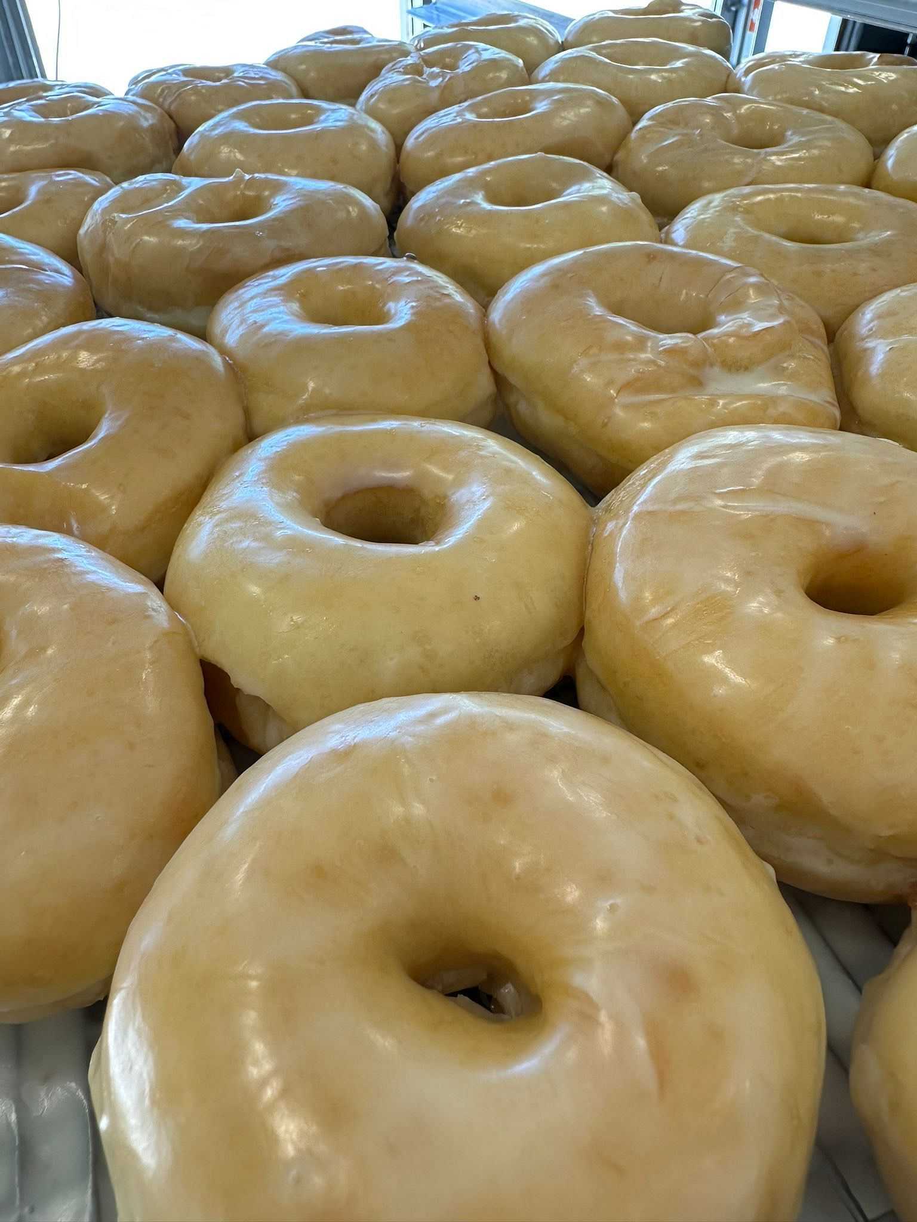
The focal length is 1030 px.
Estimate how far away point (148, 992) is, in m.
0.164
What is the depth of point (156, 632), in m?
0.214
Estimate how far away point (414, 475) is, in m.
0.250
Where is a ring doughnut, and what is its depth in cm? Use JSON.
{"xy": [378, 568], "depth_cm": 22.0}
